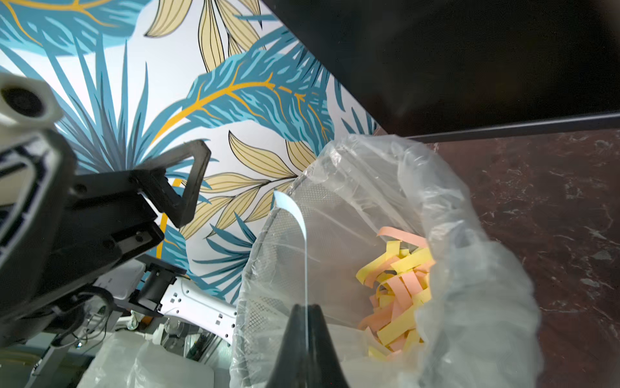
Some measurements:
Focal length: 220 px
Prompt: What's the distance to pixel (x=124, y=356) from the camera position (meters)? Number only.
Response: 0.519

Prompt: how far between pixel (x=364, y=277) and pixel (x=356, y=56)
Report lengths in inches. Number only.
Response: 11.9

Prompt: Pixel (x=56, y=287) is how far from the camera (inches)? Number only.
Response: 4.7

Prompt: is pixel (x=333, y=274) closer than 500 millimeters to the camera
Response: Yes

